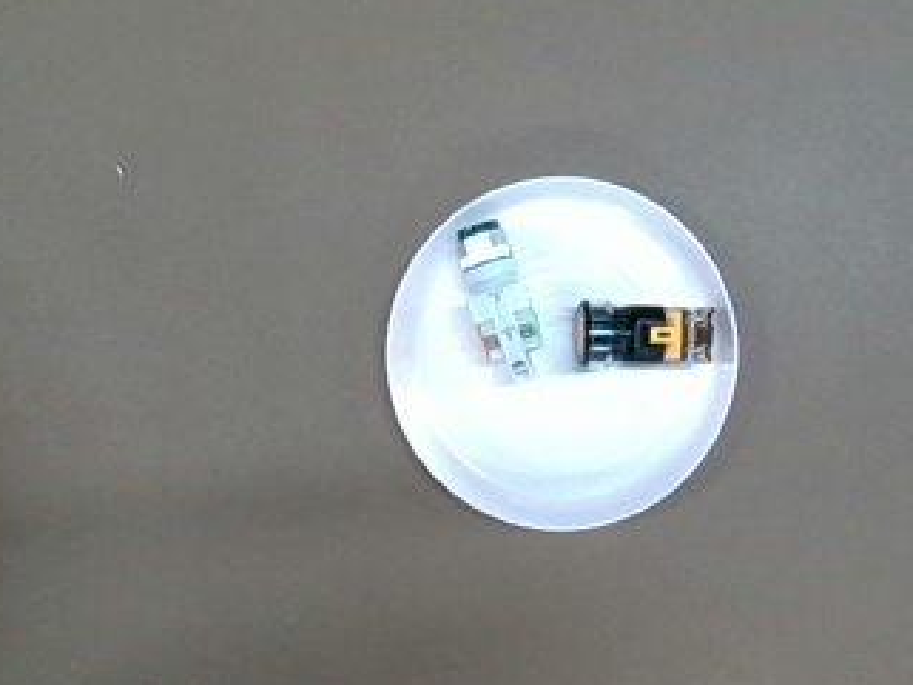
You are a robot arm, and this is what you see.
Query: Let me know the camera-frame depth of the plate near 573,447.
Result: It's about 599 millimeters away.
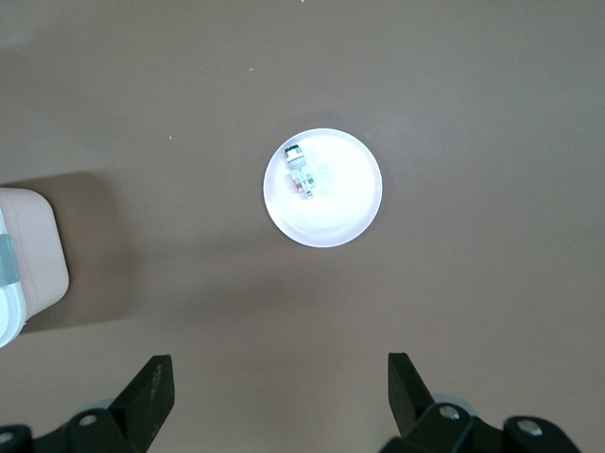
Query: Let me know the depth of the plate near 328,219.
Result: It's about 589 millimeters away.
